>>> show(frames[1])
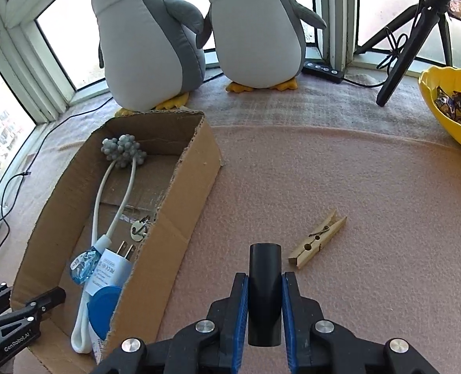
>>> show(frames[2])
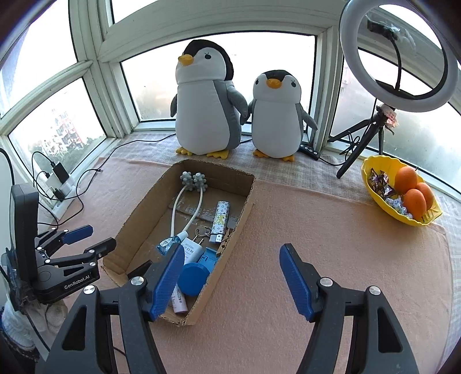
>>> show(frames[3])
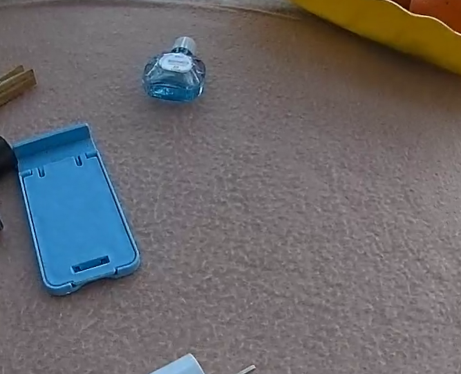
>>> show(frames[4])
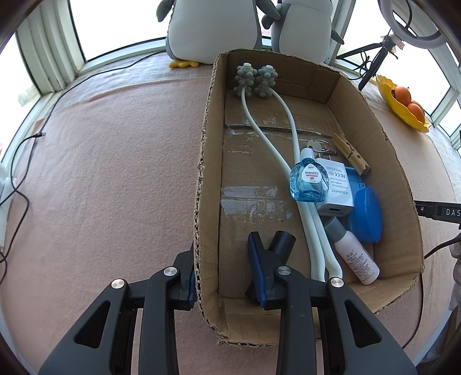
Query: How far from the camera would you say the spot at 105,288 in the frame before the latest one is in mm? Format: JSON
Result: {"answer_mm": 143}
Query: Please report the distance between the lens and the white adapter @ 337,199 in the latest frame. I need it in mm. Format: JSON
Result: {"answer_mm": 122}
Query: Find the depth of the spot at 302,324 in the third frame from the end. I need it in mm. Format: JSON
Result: {"answer_mm": 198}
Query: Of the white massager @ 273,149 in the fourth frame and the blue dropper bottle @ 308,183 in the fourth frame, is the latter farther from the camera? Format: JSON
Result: {"answer": false}
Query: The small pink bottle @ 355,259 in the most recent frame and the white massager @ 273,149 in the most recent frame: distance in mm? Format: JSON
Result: {"answer_mm": 119}
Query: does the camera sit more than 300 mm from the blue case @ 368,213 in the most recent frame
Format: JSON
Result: {"answer": false}
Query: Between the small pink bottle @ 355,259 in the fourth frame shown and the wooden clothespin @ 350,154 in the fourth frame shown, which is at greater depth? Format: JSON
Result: {"answer": "wooden clothespin"}
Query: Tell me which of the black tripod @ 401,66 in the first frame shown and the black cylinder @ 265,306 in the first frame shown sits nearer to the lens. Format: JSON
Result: {"answer": "black cylinder"}
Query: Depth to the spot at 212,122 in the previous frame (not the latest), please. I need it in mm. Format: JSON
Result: {"answer_mm": 209}
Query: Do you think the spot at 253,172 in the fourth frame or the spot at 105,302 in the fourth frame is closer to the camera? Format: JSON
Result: {"answer": "spot at 105,302 in the fourth frame"}
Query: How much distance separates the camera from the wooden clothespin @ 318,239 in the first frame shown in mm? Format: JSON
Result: {"answer_mm": 176}
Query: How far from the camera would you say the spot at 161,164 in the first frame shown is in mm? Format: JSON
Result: {"answer_mm": 278}
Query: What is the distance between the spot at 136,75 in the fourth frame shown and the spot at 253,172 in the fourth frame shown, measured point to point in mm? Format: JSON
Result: {"answer_mm": 290}
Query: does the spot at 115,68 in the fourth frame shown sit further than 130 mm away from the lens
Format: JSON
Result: {"answer": true}
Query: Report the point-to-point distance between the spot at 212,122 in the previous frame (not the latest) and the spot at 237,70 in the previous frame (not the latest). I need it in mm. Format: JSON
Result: {"answer_mm": 53}
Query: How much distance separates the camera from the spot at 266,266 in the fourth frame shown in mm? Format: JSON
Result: {"answer_mm": 84}
